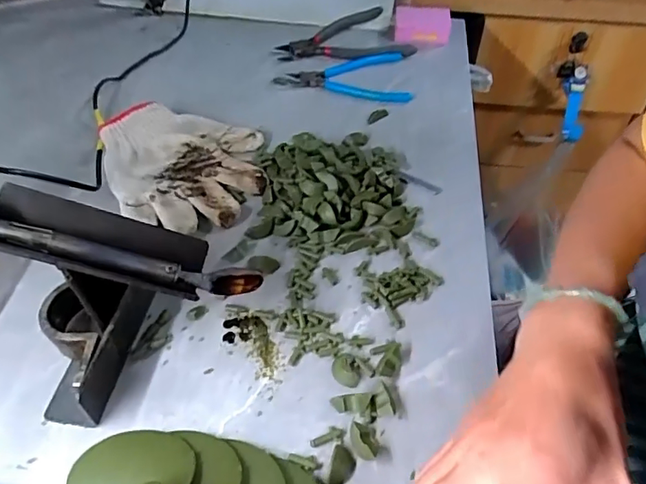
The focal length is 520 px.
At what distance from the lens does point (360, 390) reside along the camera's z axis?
1.210 feet

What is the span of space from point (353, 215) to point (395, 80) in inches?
9.31

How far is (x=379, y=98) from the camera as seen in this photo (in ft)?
2.007

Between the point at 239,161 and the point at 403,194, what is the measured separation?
0.171 meters

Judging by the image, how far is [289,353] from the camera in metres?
0.389

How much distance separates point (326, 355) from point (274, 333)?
44 millimetres

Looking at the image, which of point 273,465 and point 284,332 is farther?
point 284,332

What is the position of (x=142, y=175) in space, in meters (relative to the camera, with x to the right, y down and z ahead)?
(-0.177, -0.065, 0.519)

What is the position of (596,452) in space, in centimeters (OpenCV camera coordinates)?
(13.0, 10.0, 24.2)

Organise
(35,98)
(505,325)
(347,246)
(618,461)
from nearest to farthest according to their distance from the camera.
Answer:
1. (618,461)
2. (347,246)
3. (505,325)
4. (35,98)

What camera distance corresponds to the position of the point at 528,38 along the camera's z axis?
803 millimetres

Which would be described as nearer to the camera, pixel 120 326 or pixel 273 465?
pixel 273 465

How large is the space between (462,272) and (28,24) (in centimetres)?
73.9

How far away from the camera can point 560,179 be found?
3.171ft

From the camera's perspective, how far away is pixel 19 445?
0.351 meters

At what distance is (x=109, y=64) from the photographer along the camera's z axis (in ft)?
2.381

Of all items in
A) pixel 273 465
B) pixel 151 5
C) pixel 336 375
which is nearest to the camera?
pixel 273 465

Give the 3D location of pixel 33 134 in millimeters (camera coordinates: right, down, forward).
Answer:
(-331, -123, 606)

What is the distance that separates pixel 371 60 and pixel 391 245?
0.312m

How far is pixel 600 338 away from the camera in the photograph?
277mm

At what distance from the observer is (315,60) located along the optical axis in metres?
0.672

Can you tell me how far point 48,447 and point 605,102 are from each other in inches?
35.69

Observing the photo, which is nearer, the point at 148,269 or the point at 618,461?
the point at 618,461
